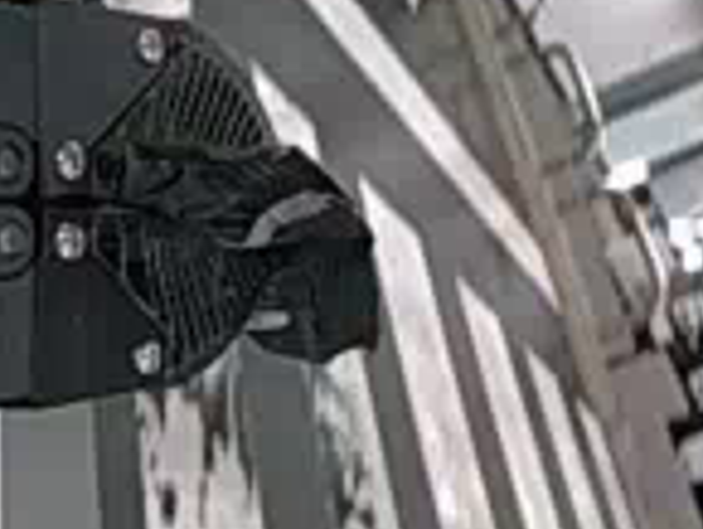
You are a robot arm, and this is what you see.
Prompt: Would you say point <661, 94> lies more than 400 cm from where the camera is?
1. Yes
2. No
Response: 1.

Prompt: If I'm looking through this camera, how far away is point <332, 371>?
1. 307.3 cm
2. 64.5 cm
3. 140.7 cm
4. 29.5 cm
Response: 1.

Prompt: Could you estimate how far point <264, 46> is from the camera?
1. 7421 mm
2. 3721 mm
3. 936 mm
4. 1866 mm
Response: 2.

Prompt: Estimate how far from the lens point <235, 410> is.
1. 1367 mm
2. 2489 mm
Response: 2.

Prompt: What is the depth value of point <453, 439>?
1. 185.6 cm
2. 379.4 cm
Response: 2.

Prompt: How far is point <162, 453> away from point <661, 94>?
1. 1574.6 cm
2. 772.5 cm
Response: 2.

